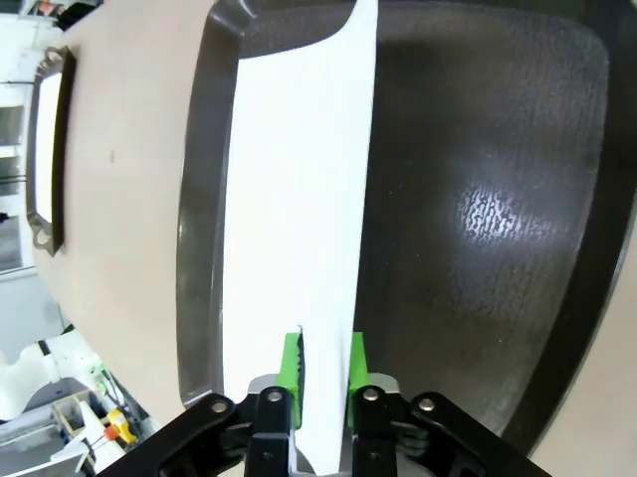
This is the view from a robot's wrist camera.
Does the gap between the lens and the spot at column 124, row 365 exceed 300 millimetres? Yes.
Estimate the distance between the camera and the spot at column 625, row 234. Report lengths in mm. 122 millimetres.
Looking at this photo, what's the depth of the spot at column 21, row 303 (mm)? 2465 millimetres.
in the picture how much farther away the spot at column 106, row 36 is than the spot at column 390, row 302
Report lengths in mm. 158 millimetres.
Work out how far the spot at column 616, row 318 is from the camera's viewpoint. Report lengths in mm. 129 millimetres.
